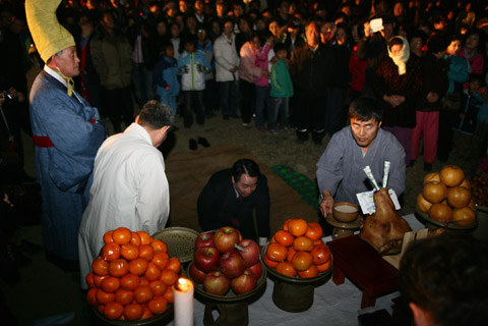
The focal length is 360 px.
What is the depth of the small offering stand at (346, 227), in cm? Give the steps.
Edges: (325, 220), (363, 220)
Physical span ≈ 24.3 cm
Span in the image = 363 - 325 = 38 px
Distance = focal length * physical span / span in the image = 360 * 24.3 / 38 = 230.2 cm
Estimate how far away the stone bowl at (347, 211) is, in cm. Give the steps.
Edges: (332, 213), (359, 213)
Physical span ≈ 17.6 cm
Span in the image = 359 - 332 = 27 px
Distance = focal length * physical span / span in the image = 360 * 17.6 / 27 = 234.7 cm
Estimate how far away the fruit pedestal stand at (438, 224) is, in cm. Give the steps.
Edges: (414, 214), (476, 228)
Physical span ≈ 39.3 cm
Span in the image = sqrt((476 - 414)^2 + (228 - 214)^2) = 64 px
Distance = focal length * physical span / span in the image = 360 * 39.3 / 64 = 221.1 cm
